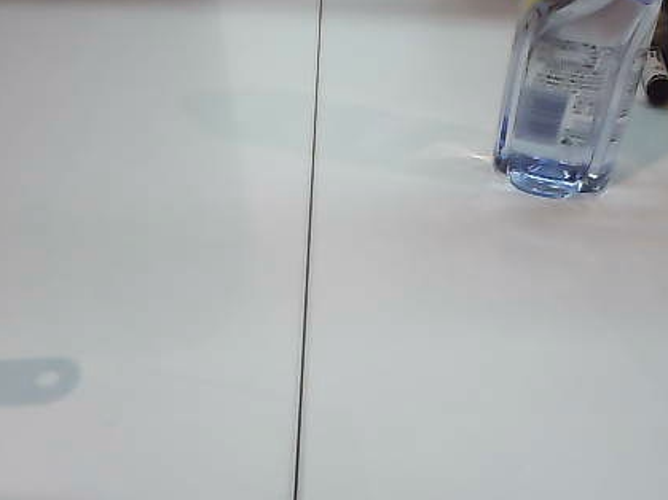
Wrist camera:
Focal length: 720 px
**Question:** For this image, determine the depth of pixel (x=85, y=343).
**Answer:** 27.9 cm

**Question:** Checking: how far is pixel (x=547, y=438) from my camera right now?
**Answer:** 24.6 cm

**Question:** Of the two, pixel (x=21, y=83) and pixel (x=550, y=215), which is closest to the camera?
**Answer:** pixel (x=550, y=215)

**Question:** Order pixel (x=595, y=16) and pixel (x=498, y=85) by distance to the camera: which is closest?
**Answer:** pixel (x=595, y=16)

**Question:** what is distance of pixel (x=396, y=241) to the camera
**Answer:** 33.4 cm

